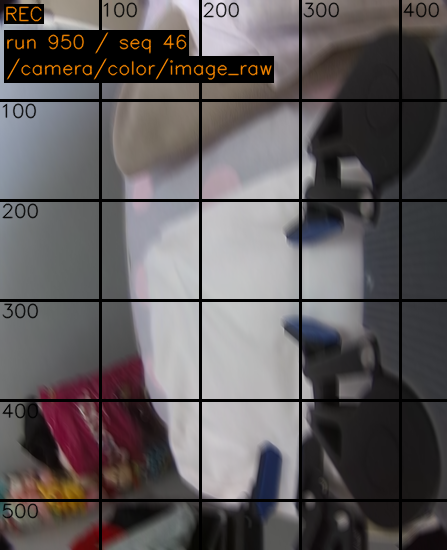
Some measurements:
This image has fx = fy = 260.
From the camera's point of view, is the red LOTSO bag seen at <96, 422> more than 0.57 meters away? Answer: Yes
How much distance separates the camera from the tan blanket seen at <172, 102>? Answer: 0.226 meters
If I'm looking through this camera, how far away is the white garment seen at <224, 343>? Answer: 0.176 meters
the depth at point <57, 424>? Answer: 0.671 meters
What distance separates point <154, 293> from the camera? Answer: 0.228 meters
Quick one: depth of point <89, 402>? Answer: 0.783 meters
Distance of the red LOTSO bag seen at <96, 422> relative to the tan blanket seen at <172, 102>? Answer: 1.004 meters
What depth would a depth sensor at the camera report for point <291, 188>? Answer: 0.145 meters
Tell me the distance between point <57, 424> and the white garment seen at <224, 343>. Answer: 0.945 meters
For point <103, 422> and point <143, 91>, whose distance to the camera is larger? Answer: Point <103, 422>
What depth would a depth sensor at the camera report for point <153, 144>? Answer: 0.257 meters
